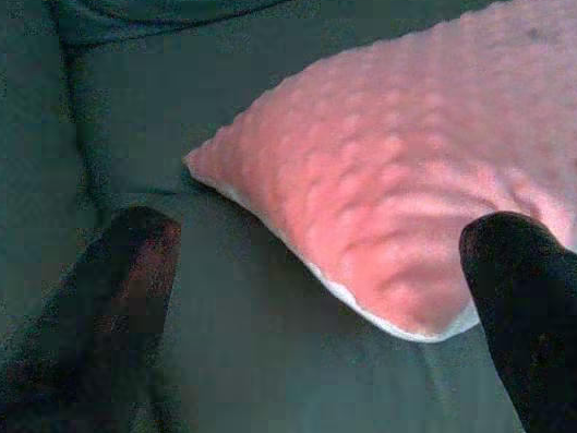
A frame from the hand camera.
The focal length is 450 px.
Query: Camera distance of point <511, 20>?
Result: 11.4 inches
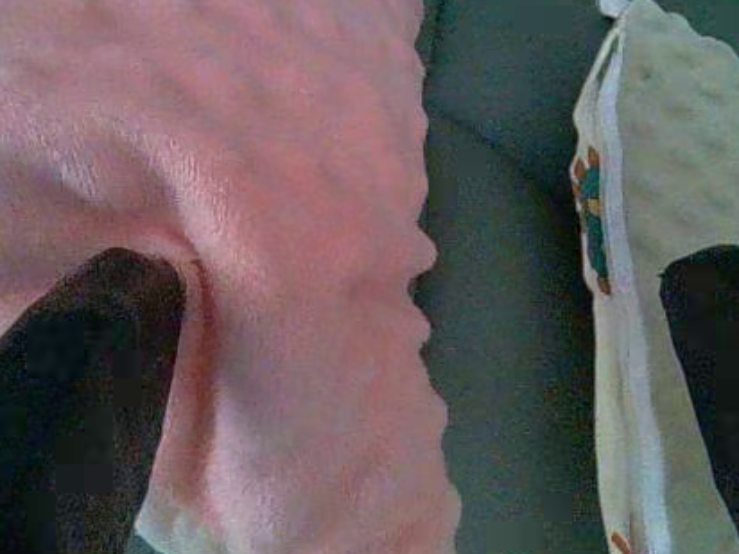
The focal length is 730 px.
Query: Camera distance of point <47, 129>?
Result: 3.8 inches
